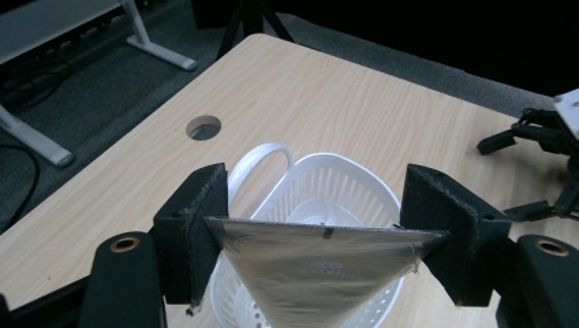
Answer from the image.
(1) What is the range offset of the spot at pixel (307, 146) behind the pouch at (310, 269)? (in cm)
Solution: Approximately 31.9 centimetres.
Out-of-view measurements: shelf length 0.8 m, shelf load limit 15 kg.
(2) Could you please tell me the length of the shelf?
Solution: The shelf is 0.8 m long.
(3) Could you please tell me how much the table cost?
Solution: Sorry, the photo can't show that.
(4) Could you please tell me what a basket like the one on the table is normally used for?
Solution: Holding or carrying small items.
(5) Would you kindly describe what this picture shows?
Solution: A black two-jawed gripper holds a greyish-tan packet over a white plastic item with slotted sides on a light wooden table.
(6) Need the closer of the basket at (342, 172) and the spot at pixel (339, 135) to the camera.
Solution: The basket at (342, 172).
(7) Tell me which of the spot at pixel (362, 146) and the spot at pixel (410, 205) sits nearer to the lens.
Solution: The spot at pixel (410, 205).
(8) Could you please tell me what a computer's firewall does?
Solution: Filters network traffic to block threats.
